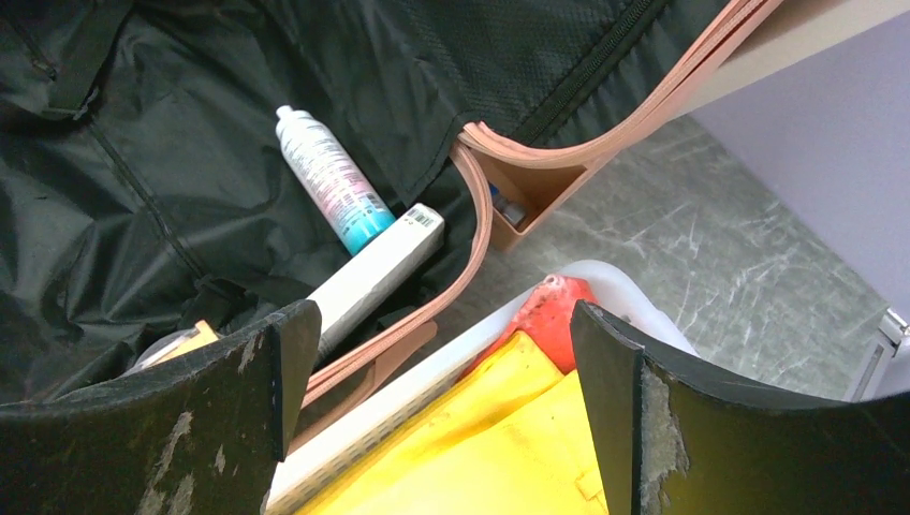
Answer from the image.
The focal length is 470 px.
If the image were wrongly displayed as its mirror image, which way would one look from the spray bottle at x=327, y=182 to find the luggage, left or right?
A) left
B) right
B
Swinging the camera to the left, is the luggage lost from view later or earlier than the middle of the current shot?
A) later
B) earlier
A
